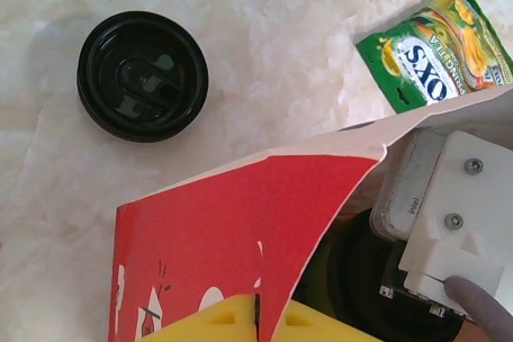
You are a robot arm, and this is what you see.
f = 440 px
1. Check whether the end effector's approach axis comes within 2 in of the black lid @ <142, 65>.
no
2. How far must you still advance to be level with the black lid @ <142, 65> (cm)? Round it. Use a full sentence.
Looking down the gripper's axis, the fingertips are behind the black lid @ <142, 65> by 25 cm.
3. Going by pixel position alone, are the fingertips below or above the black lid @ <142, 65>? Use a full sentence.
In the photo, the fingertips are below the black lid @ <142, 65>.
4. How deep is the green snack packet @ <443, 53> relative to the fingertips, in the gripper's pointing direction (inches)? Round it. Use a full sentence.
Measured along the approach axis, the fingertips are short of the green snack packet @ <443, 53> by 14 in.
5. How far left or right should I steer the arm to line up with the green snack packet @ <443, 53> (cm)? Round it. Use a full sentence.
Measured sideways from the fingers, the position of the green snack packet @ <443, 53> is 18 cm to the right.
